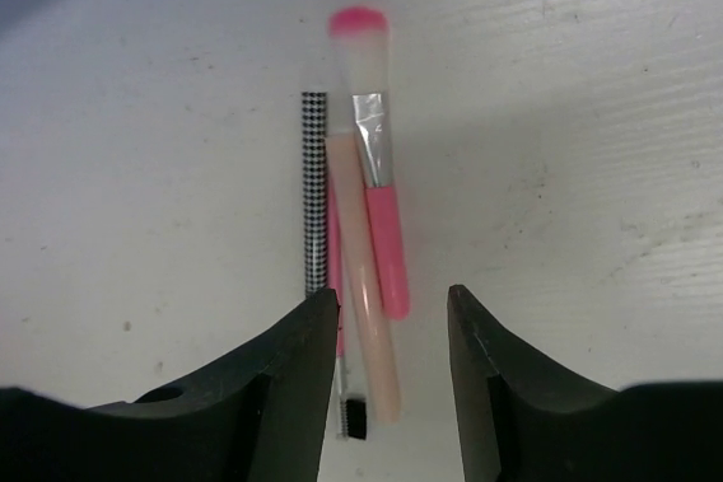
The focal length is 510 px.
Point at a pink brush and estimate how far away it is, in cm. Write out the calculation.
Position in the image: (385, 234)
Edges: (357, 6), (379, 285)
Size in pixels = sqrt((379 - 357)^2 + (285 - 6)^2) = 280 px
Actual size: about 11.1 cm
Depth = focal length * actual size / size in pixels = 510 * 11.1 / 280 = 20.2 cm
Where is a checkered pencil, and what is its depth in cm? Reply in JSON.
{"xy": [315, 190], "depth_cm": 20.8}
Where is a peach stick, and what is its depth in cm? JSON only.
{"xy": [358, 272], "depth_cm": 21.4}
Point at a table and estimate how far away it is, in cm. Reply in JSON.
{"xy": [611, 113], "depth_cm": 17.4}
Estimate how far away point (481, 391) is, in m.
0.078
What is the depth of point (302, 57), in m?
0.194
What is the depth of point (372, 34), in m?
0.185
